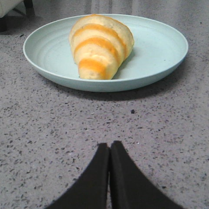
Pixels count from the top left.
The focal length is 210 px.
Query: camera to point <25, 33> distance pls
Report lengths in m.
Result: approx. 0.358 m
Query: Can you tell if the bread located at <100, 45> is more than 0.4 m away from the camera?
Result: no
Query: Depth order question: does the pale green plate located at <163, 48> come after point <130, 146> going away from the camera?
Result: yes
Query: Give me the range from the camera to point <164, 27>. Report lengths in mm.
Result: approx. 302 mm
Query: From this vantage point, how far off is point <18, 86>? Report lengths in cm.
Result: approx. 23.7 cm
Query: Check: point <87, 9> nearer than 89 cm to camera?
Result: yes
